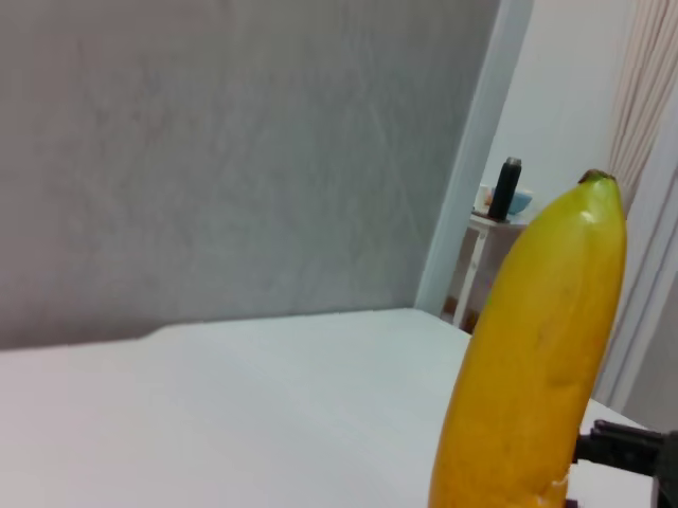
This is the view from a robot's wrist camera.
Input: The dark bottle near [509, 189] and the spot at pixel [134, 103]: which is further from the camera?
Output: It would be the dark bottle near [509, 189].
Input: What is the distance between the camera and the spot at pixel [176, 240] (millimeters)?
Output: 630 millimeters from the camera.
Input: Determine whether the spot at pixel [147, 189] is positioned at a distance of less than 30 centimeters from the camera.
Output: No.
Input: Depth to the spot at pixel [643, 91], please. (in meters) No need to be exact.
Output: Looks like 2.21 meters.
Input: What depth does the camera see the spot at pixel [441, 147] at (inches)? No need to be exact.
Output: Close to 34 inches.
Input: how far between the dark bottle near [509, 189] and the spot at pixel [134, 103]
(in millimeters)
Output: Roughly 1986 millimeters in a straight line.
